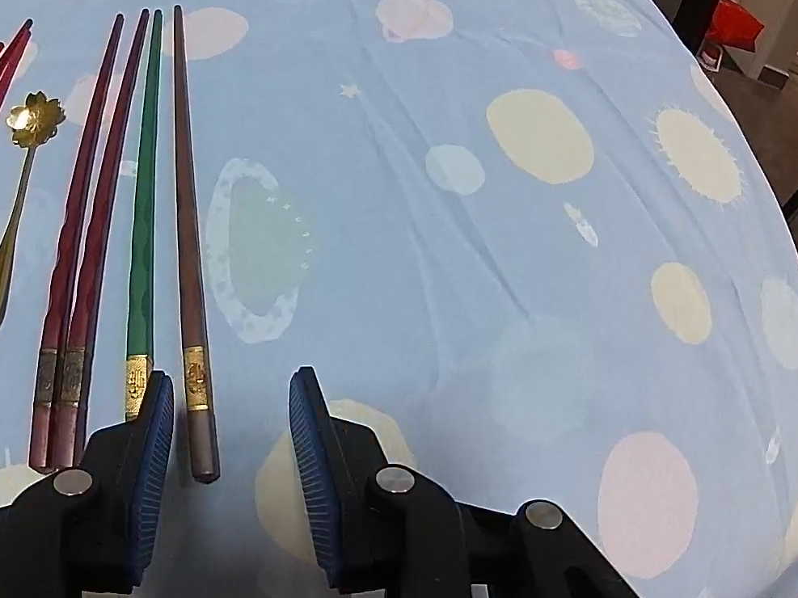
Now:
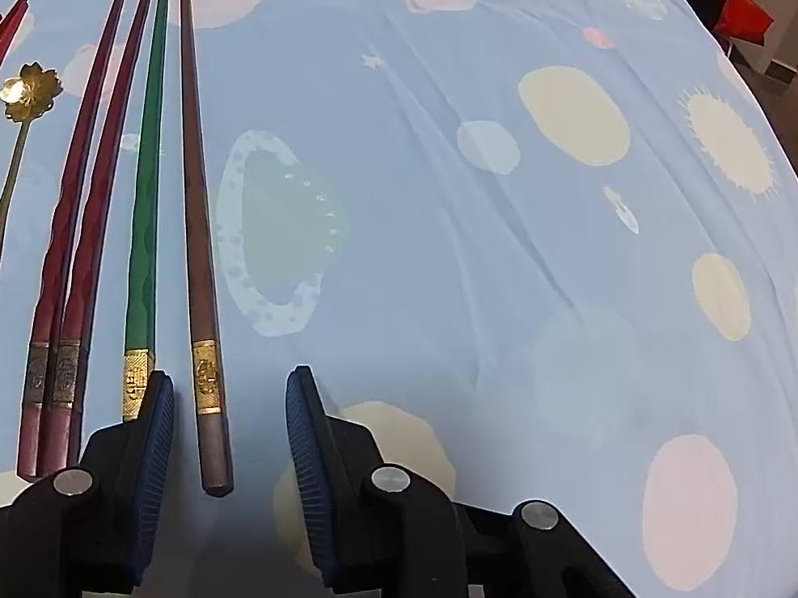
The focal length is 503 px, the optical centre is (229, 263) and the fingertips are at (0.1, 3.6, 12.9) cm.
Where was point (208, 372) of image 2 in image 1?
[197, 375]
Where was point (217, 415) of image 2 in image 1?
[205, 412]
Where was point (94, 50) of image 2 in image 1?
[93, 80]
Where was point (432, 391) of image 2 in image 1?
[395, 393]
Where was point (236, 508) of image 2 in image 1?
[224, 500]
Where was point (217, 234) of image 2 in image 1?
[206, 253]
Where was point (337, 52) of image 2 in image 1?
[317, 83]
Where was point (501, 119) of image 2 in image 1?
[468, 143]
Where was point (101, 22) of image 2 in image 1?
[100, 53]
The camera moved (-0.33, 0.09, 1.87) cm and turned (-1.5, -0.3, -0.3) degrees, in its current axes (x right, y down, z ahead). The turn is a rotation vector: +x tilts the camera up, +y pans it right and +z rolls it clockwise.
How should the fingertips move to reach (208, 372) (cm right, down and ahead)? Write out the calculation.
Match in image 1: (197, 375)
Lens distortion: small
Without the rotation = (197, 375) rotated by (1.5, 0.3, 0.3) degrees = (199, 361)
Disparity in y = 361 − 372 = -11 px
Pixels from centre = 361 − 263 = 98 px
Depth = (focal length × move down − pixels from centre × move ahead) ÷ disparity = (503 × 0.09 − 98 × 1.87) ÷ (-11) = (45.27 − 183.26) ÷ (-11) = -137.99 ÷ (-11) = 12.5 cm
Right of the camera = (x − centre x) × depth ÷ focal length = (208 − 229) × 12.5 ÷ 503 = -0.5 cm
Down from the camera = (y − centre y) × depth ÷ focal length = (372 − 263) × 12.5 ÷ 503 = 2.7 cm
Offset = (right, down, depth) − fingertips = (-0.5, 2.7, 12.5) − (0.1, 3.6, 12.9) = (-0.6, -0.9, -0.4) cm
Between the fingers? yes
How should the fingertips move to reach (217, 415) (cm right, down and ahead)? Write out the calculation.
Match in image 1: (205, 412)
Lens distortion: small
Without the rotation = (205, 412) rotated by (1.5, 0.3, 0.3) degrees = (207, 398)
Disparity in y = 398 − 415 = -17 px
Pixels from centre = 398 − 263 = 135 px
Depth = (focal length × move down − pixels from centre × move ahead) ÷ disparity = (503 × 0.09 − 135 × 1.87) ÷ (-17) = (45.27 − 252.45) ÷ (-17) = -207.18 ÷ (-17) = 12.2 cm
Right of the camera = (x − centre x) × depth ÷ focal length = (217 − 229) × 12.2 ÷ 503 = -0.3 cm
Down from the camera = (y − centre y) × depth ÷ focal length = (415 − 263) × 12.2 ÷ 503 = 3.7 cm
Offset = (right, down, depth) − fingertips = (-0.3, 3.7, 12.2) − (0.1, 3.6, 12.9) = (-0.4, 0.1, -0.7) cm
Between the fingers? yes
